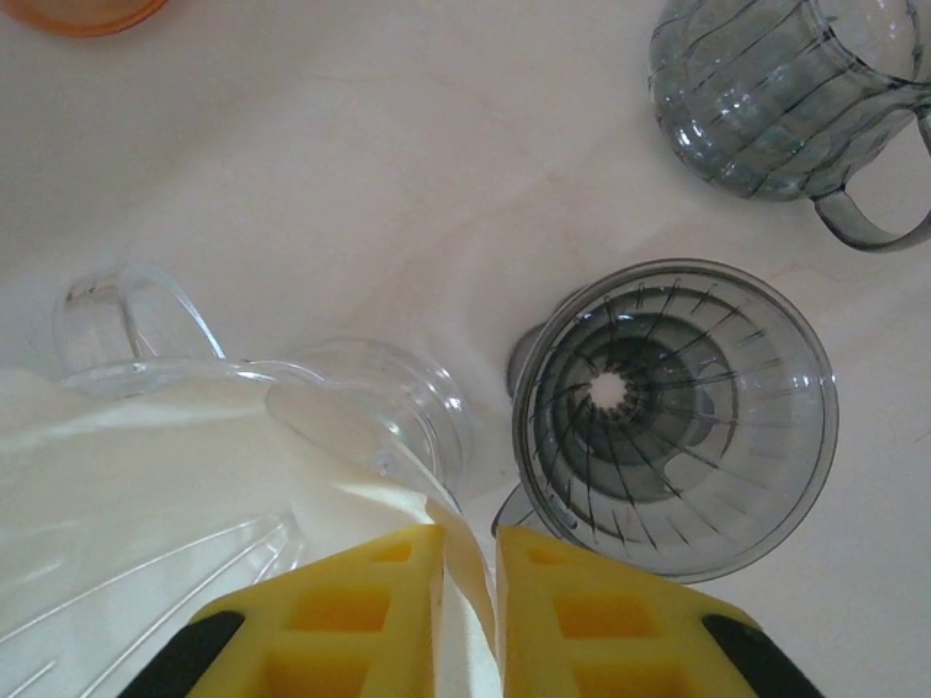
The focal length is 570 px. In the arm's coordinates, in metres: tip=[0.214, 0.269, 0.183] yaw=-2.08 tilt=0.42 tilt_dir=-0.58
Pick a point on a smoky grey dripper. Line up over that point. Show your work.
Smoky grey dripper: at (677, 415)
Where the gripper would land: (456, 406)
Error right in the image ≈ 0.093 m
Error up in the image ≈ 0.000 m
Image right, in the arm's axes = (cos(yaw), sin(yaw)) = (cos(-2.08), sin(-2.08)) = (-0.487, -0.873)
Image up, in the arm's axes = (-sin(yaw), cos(yaw)) = (0.873, -0.487)
Move = error right × image right + error up × image up = 0.093 × (-0.487, -0.873) + 0.000 × (0.873, -0.487) = (-0.045, -0.081) m
Target = tip + move = (0.214, 0.269) + (-0.045, -0.081) = (0.169, 0.188) m
Length of the move = √((-0.045)² + (-0.081)²) = 0.093 m
Lined up to begin with (within 0.02 m)? 0.093 ≥ 0.02, so no
